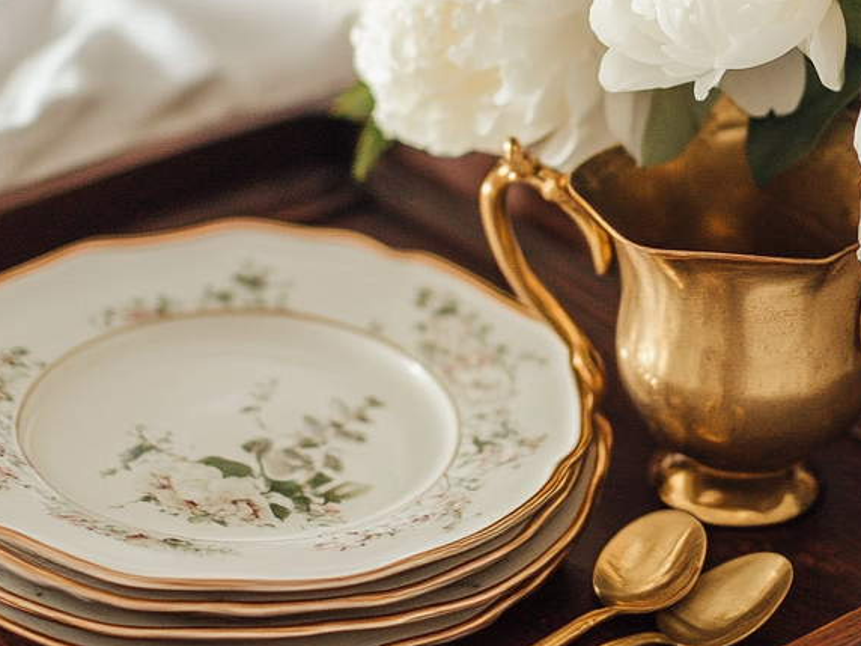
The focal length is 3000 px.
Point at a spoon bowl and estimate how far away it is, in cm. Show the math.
Location: (727, 603)
Edges: (670, 639), (792, 565)
Apparent size = √((792 - 670)² + (639 - 565)²) = 143 px
Actual size ≈ 4.0 cm
Distance = focal length · actual size / apparent size = 3000 · 4.0 / 143 = 83.9 cm
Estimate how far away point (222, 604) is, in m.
0.804
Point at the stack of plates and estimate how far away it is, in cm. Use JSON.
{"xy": [234, 454], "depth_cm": 88.7}
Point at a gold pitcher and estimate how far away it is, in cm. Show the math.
Location: (723, 306)
Edges: (622, 148), (816, 496)
Apparent size = √((816 - 622)² + (496 - 148)²) = 398 px
Actual size ≈ 11.7 cm
Distance = focal length · actual size / apparent size = 3000 · 11.7 / 398 = 88.2 cm
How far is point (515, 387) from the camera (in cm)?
91.6
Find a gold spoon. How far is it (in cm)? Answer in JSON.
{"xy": [678, 627], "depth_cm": 84.6}
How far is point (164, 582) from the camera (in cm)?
80.1
